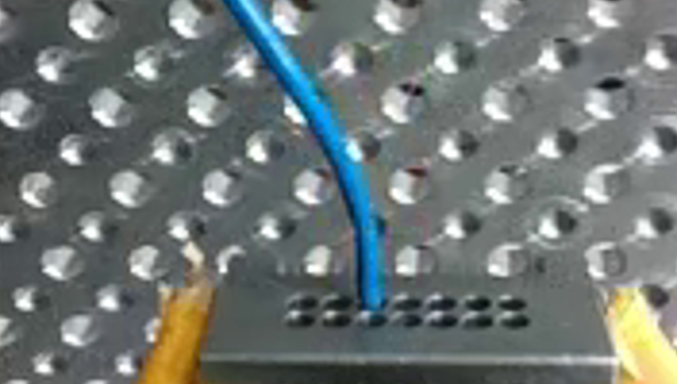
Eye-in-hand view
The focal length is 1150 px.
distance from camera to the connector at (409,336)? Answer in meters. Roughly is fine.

~0.12 m

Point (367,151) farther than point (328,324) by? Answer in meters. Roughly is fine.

~0.12 m

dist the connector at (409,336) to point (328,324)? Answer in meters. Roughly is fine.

~0.01 m

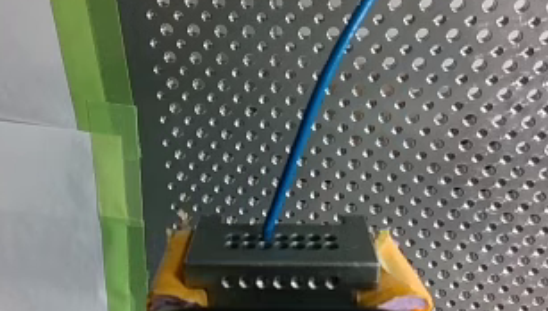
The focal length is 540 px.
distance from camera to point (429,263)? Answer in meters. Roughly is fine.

~0.45 m

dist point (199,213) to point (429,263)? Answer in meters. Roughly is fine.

~0.20 m

